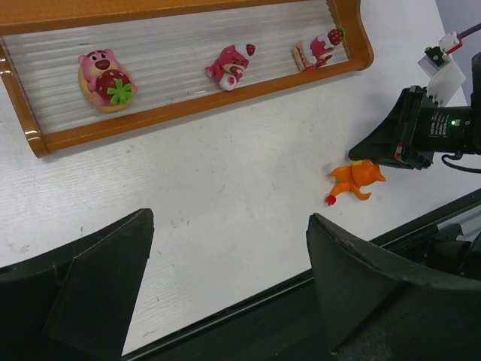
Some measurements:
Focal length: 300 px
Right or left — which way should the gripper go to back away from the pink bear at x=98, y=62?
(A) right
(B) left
A
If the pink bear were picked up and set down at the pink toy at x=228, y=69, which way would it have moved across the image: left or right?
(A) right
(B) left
A
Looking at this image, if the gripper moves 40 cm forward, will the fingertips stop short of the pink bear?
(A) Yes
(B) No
B
